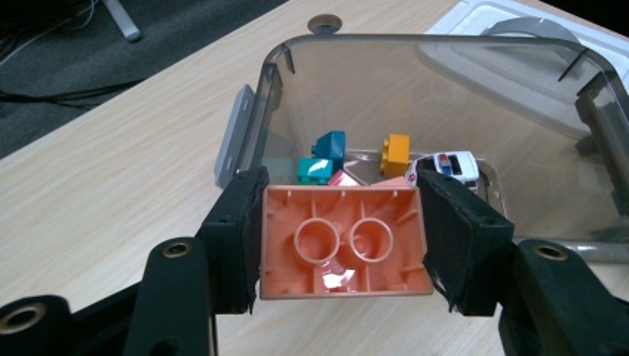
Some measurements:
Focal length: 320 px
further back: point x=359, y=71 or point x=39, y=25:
point x=39, y=25
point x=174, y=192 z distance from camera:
0.337 metres
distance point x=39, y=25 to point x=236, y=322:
2.030 metres
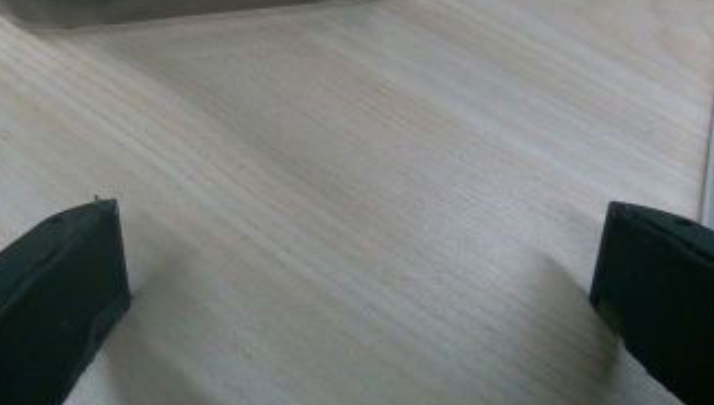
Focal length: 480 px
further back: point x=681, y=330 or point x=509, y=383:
point x=509, y=383
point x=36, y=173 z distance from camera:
0.105 metres
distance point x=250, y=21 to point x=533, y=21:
0.078 metres
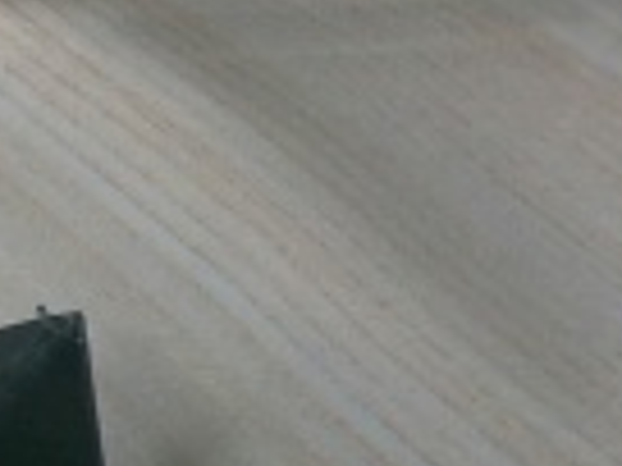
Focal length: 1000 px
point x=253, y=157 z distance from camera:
0.121 metres
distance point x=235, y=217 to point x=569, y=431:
0.045 metres
